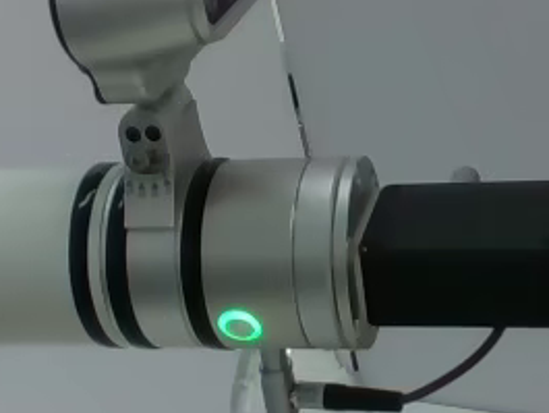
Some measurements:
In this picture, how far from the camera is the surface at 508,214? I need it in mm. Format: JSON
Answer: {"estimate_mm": 368}
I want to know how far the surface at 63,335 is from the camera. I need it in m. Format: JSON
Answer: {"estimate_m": 0.408}
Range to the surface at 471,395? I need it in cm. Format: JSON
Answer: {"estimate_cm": 91.6}
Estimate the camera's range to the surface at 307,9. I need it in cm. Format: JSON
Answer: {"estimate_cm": 97.4}
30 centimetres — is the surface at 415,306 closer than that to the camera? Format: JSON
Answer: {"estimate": false}
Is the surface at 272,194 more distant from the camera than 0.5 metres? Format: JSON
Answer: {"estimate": false}
